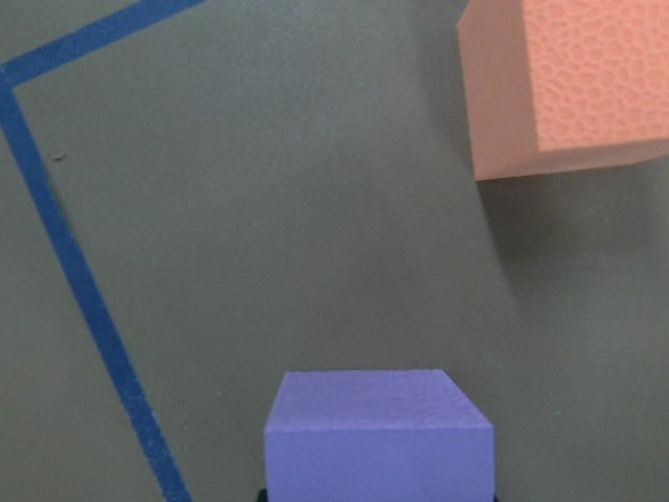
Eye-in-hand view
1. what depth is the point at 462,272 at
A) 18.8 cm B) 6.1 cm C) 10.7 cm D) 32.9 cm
A) 18.8 cm
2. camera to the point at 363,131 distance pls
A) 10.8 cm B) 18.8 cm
B) 18.8 cm
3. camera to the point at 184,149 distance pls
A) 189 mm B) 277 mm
A) 189 mm
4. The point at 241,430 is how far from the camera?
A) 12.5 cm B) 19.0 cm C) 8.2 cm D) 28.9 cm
B) 19.0 cm
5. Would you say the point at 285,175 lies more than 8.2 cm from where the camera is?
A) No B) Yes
B) Yes
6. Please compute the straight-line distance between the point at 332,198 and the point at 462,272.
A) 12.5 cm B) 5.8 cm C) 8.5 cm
B) 5.8 cm
